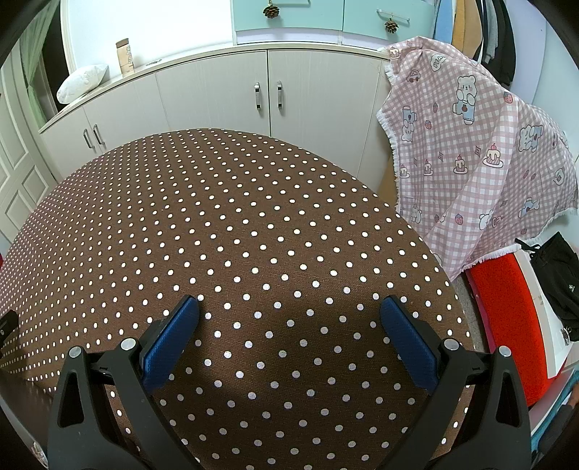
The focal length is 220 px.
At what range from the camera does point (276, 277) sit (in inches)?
4.79

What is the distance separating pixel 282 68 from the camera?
1.813ft

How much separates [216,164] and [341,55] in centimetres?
63.9

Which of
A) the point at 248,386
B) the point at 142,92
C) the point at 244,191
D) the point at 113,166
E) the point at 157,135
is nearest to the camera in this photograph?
the point at 248,386

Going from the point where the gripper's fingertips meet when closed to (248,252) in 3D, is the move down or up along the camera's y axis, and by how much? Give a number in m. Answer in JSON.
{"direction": "up", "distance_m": 0.027}

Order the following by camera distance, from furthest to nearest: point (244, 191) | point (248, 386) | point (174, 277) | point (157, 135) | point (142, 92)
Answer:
point (142, 92) > point (157, 135) > point (244, 191) > point (174, 277) > point (248, 386)

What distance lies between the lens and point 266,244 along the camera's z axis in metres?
0.135

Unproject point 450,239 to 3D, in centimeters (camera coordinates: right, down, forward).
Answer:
(39.2, 0.9, 44.2)

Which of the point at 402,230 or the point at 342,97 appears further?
the point at 342,97

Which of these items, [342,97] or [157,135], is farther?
[342,97]

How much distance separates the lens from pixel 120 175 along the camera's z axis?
18.8cm

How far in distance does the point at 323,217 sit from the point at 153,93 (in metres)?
0.787

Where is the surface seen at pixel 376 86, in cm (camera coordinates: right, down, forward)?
(30.0, -51.1, 59.5)

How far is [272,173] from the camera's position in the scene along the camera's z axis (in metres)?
0.175

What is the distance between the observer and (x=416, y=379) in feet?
0.202

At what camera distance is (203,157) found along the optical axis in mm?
193

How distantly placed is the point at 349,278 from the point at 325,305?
21mm

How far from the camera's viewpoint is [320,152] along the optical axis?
820 mm

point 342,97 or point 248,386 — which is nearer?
point 248,386

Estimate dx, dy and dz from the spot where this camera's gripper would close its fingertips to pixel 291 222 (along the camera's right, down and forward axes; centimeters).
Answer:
(0.0, -4.5, 1.5)

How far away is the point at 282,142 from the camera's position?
0.667 feet

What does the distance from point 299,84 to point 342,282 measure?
2.303 feet

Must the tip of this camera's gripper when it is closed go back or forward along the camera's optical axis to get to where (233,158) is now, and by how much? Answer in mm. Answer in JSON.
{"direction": "forward", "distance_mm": 60}

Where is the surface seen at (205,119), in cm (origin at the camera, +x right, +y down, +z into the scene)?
(-29.1, -40.8, 66.6)

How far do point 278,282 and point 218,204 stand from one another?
7.5 cm

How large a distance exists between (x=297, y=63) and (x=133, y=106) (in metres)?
0.590

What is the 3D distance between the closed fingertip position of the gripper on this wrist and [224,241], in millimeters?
53
